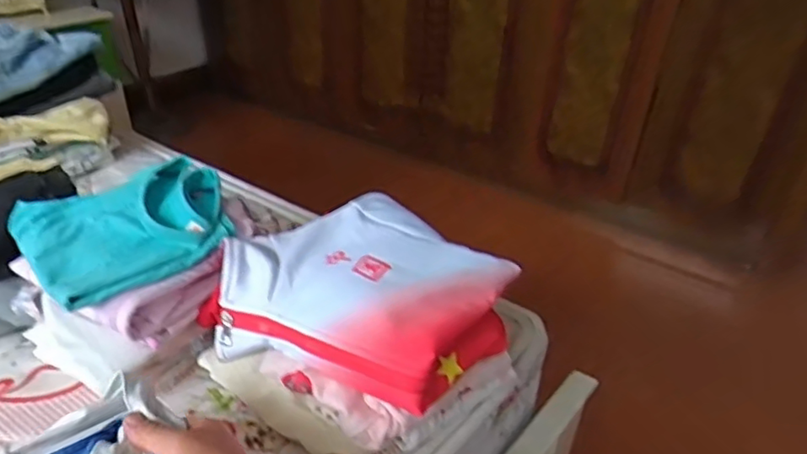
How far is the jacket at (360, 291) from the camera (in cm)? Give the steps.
Edge pixels: (222, 260), (507, 342)
Real size: about 28.8 cm
Size in the image = sqrt((507 - 222)^2 + (342 - 260)^2) = 297 px
Focal length: about 610 px
Depth = focal length * real size / size in the image = 610 * 28.8 / 297 = 59.2 cm
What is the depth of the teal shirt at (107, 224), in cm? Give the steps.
Edge pixels: (19, 253), (222, 197)
Real size: about 21.4 cm
Size in the image = sqrt((222 - 19)^2 + (253 - 197)^2) = 211 px
Depth = focal length * real size / size in the image = 610 * 21.4 / 211 = 61.9 cm
